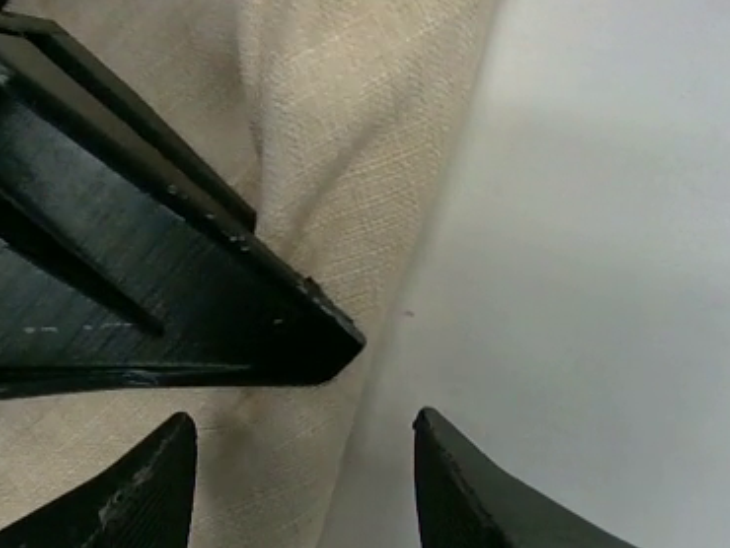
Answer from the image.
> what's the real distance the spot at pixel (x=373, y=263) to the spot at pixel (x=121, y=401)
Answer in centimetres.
7.9 centimetres
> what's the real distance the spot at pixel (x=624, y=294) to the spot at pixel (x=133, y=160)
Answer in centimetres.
8.8 centimetres
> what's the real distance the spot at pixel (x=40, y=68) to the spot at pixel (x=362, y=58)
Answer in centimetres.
5.3 centimetres
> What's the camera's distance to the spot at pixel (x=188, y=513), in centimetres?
13.6 centimetres
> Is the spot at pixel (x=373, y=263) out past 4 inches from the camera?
yes
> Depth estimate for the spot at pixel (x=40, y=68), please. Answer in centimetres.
11.8 centimetres
